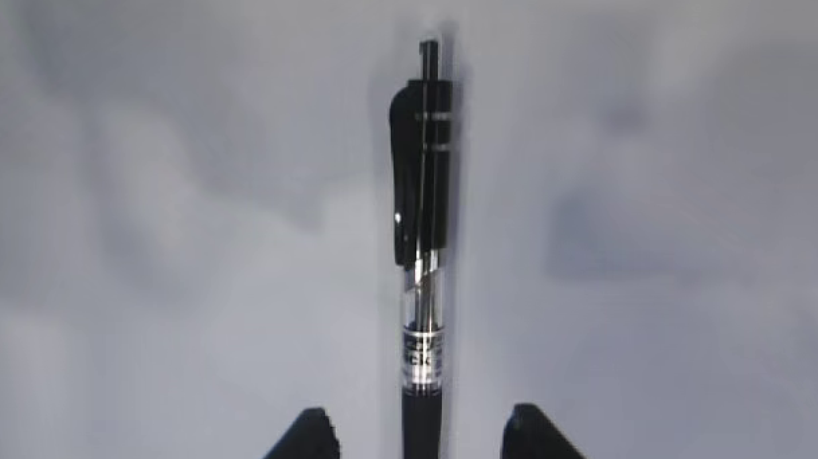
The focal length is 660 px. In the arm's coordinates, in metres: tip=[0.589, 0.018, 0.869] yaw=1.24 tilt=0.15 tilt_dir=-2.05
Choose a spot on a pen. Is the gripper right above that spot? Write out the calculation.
Pen: at (422, 341)
Going straight down, the gripper lands at: (445, 283)
Offset right in the image ~ -0.005 m
Offset up in the image ~ -0.016 m
Image right, in the arm's axes = (cos(yaw), sin(yaw)) = (cos(1.24), sin(1.24)) = (0.325, 0.946)
Image up, in the arm's axes = (-sin(yaw), cos(yaw)) = (-0.946, 0.325)
Move = offset right * image right + offset up * image up = -0.005 * (0.325, 0.946) + (-0.016) * (-0.946, 0.325) = (0.014, -0.010) m
Target = tip + move = (0.589, 0.018) + (0.014, -0.010) = (0.603, 0.008) m
Distance to move = sqrt(0.014**2 + (-0.010)**2) = 0.017 m
Lined up (within 0.02 m)? 0.017 < 0.02, so yes
